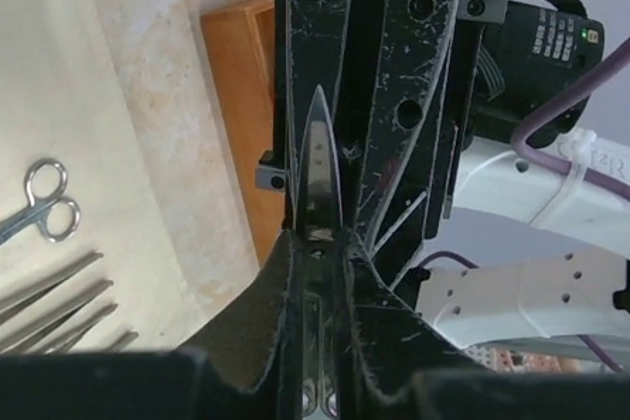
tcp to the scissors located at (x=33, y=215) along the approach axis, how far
12.6 centimeters along the approach axis.
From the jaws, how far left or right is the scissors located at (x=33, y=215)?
About 17.1 centimeters left.
